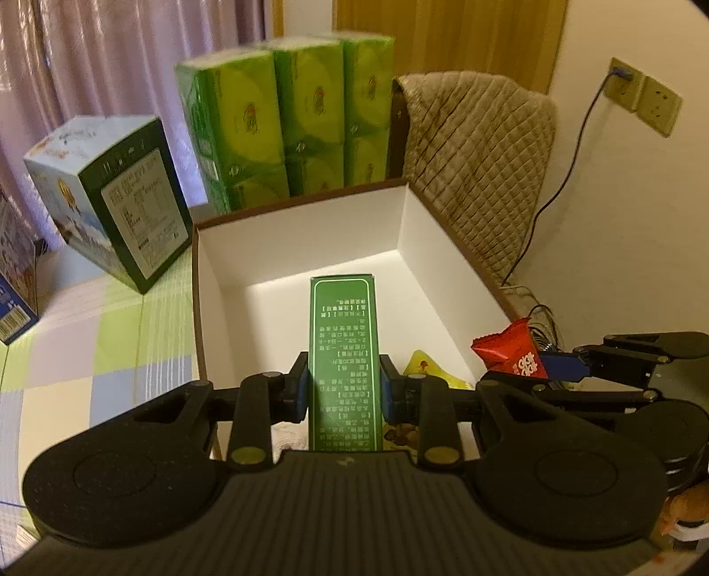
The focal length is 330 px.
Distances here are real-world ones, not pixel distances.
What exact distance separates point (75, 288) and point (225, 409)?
19.67 inches

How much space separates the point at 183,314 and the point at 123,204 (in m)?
0.16

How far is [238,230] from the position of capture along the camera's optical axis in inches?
13.10

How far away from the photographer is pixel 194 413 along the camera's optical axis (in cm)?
7.3

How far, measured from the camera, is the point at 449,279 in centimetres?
33.7

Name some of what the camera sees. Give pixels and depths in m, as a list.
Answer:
- green carton (344,350): 0.132 m

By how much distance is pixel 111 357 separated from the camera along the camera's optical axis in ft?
1.08

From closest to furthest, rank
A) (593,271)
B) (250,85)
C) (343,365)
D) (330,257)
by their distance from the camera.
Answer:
(343,365), (250,85), (330,257), (593,271)

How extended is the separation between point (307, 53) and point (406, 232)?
0.24m

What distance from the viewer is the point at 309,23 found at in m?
0.45

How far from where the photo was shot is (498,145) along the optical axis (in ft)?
1.87

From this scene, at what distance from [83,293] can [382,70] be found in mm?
533

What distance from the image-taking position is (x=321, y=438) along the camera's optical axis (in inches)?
4.60

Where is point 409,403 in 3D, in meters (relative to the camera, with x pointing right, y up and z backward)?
(0.019, -0.039, -0.100)

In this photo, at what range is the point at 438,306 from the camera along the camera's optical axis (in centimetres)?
37.7

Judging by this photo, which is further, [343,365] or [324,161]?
[324,161]

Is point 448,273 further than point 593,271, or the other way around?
point 593,271

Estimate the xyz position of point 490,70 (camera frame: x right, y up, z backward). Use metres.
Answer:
(0.268, 0.402, -0.491)
